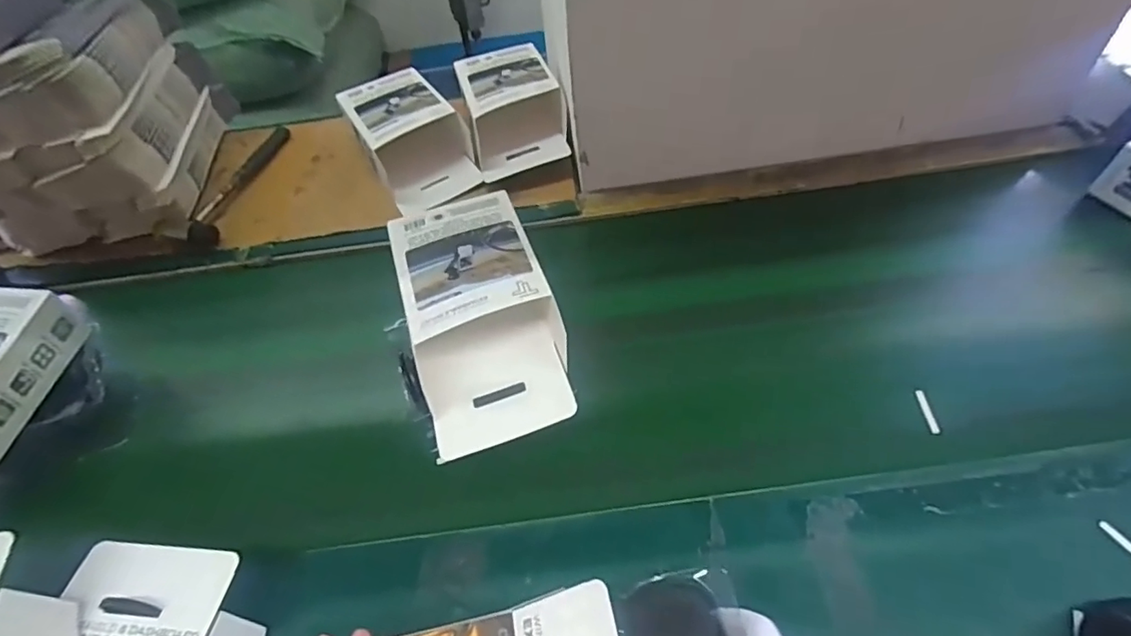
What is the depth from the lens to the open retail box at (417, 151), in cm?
83.0
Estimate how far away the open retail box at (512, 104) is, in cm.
85.0
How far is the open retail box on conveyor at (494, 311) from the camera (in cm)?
54.3
